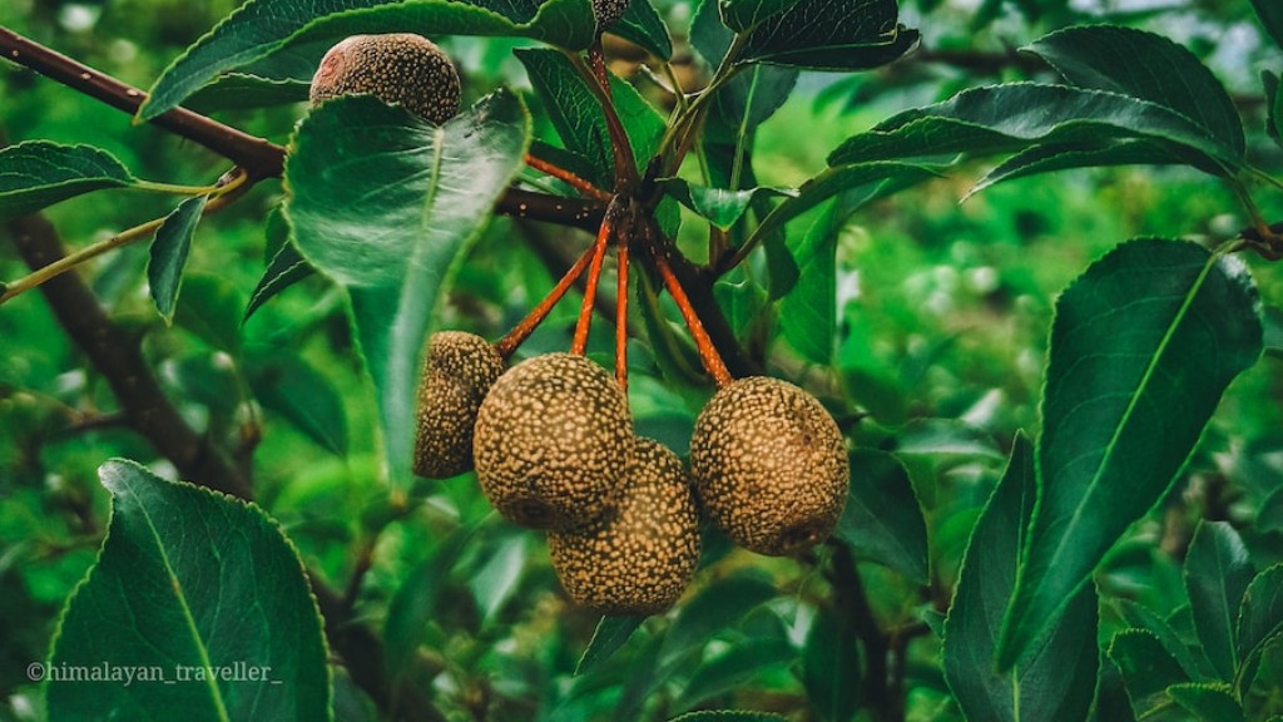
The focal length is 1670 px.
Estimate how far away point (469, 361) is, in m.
0.300
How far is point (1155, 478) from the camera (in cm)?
24.6
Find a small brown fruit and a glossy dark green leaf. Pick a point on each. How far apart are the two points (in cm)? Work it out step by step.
Small brown fruit: at (769, 465), depth ~ 28.1 cm
Glossy dark green leaf: at (1127, 405), depth ~ 25.2 cm
Difference in the image plane ~ 5.3 cm
Depth difference = 28.1 - 25.2 = 2.9 cm
Straight-line distance = sqrt(difference in the image plane**2 + depth difference**2) = sqrt(5.3**2 + 2.9**2) = 6.0 cm
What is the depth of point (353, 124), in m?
0.254
